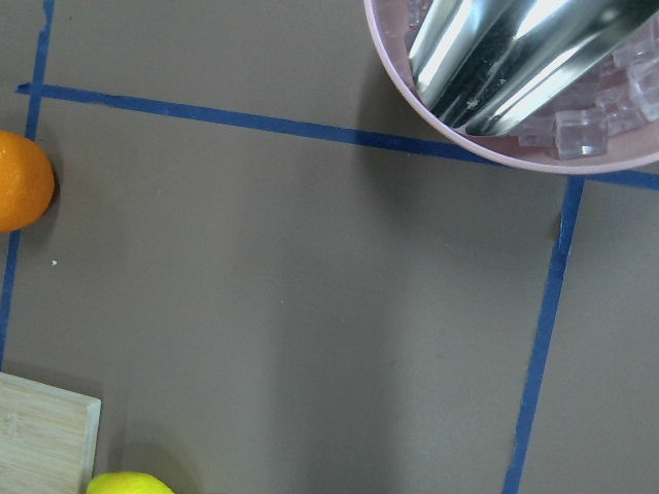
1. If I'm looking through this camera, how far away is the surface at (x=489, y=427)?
12.9 inches
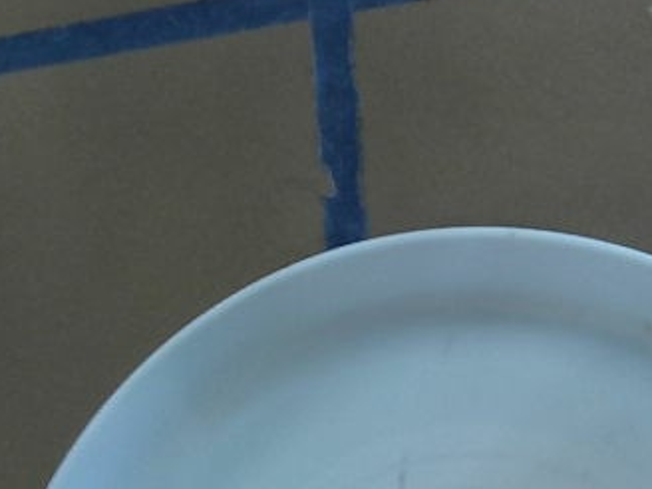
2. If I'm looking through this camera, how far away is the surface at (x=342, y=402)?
7.4 inches
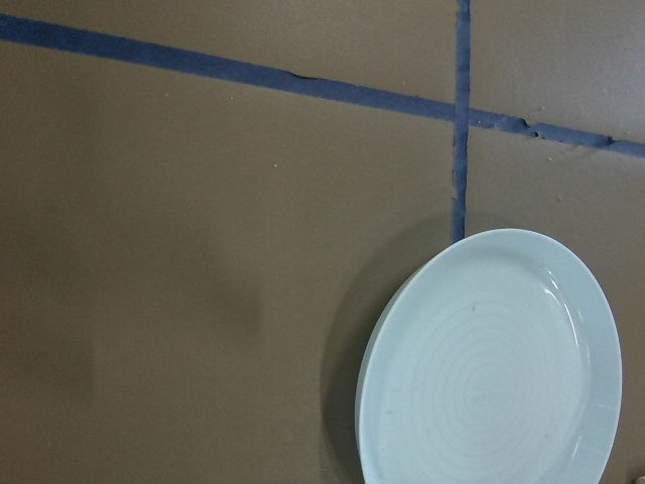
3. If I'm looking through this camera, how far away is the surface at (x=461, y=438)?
10.3 inches
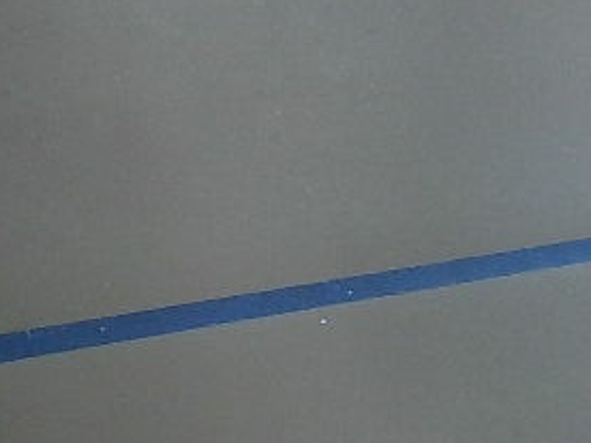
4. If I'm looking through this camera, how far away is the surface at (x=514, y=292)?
16.1 inches
